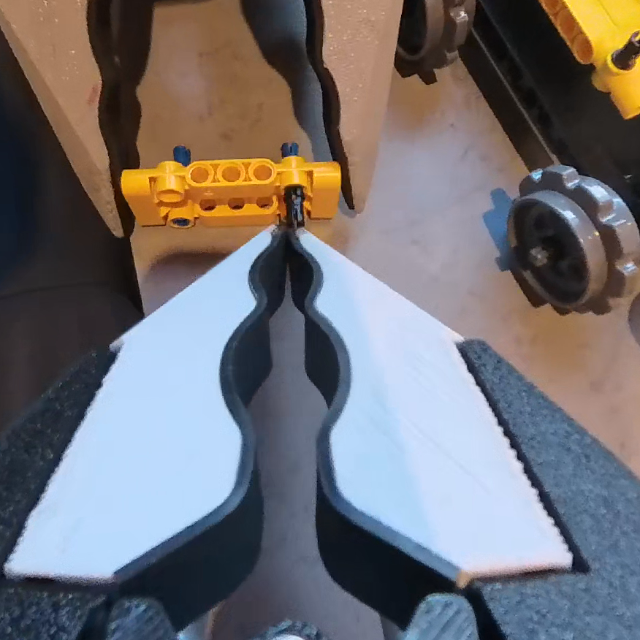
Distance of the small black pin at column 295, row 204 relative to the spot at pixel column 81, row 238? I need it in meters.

Straight line: 0.149 m.

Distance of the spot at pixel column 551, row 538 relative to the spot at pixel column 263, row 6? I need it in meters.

Straight line: 0.176 m.

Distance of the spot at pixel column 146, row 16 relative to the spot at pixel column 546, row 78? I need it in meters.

Straight line: 0.123 m.

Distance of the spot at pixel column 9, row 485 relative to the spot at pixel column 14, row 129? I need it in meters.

Straight line: 0.233 m.

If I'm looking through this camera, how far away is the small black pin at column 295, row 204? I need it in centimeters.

14.9 cm from the camera.

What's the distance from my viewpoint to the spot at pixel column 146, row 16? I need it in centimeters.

It's about 18.2 cm away.

